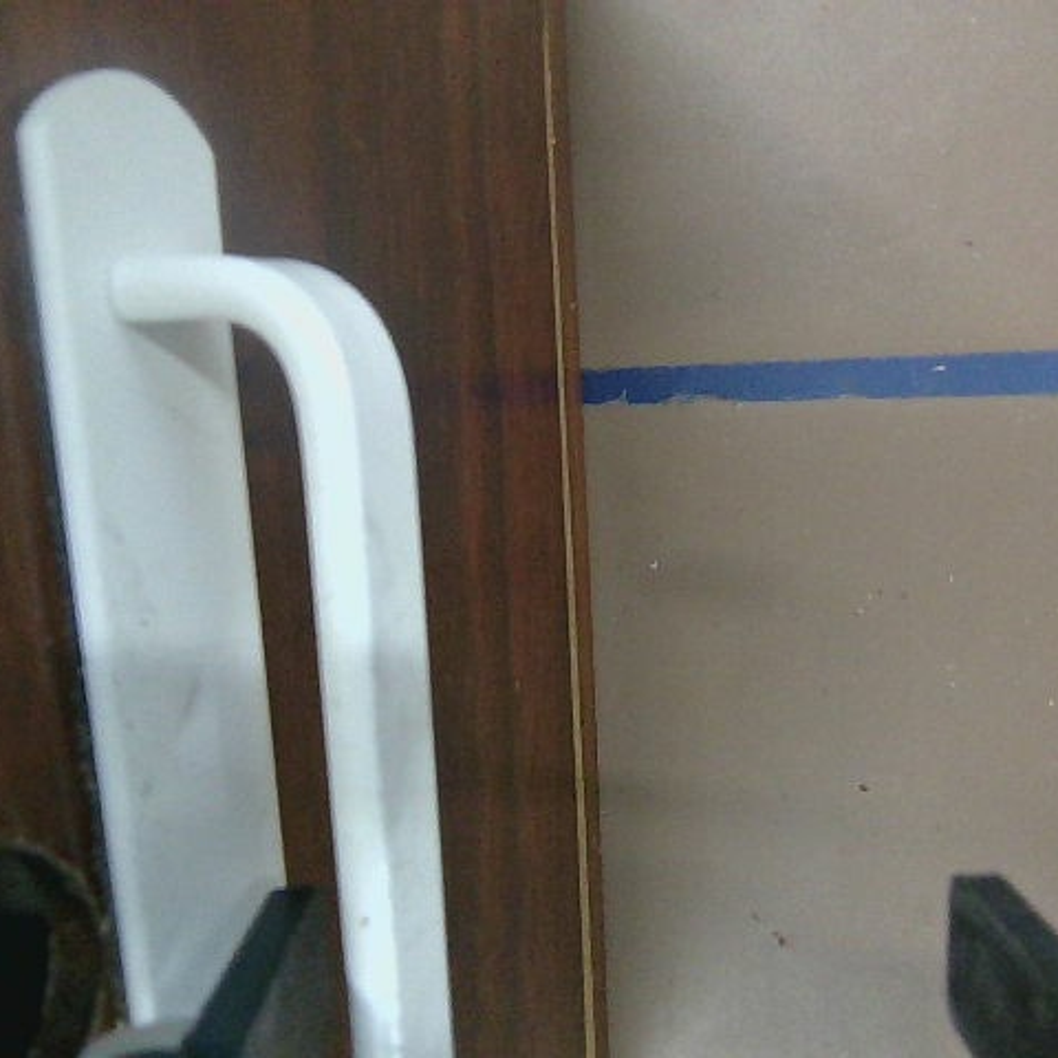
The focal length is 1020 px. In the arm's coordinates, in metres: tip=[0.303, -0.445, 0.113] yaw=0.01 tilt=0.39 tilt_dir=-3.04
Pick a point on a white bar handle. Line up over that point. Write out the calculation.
White bar handle: at (355, 664)
Where the gripper would land: (773, 692)
Offset right in the image ~ -0.013 m
Offset up in the image ~ 0.051 m
Image right, in the arm's axes = (cos(yaw), sin(yaw)) = (cos(0.01), sin(0.01)) = (1.000, 0.010)
Image up, in the arm's axes = (-sin(yaw), cos(yaw)) = (-0.010, 1.000)
Move = offset right * image right + offset up * image up = -0.013 * (1.000, 0.010) + 0.051 * (-0.010, 1.000) = (-0.014, 0.051) m
Target = tip + move = (0.303, -0.445) + (-0.014, 0.051) = (0.289, -0.394) m
Length of the move = sqrt((-0.014)**2 + 0.051**2) = 0.053 m
Already lined up (within 0.02 m)? 0.053 >= 0.02, so no
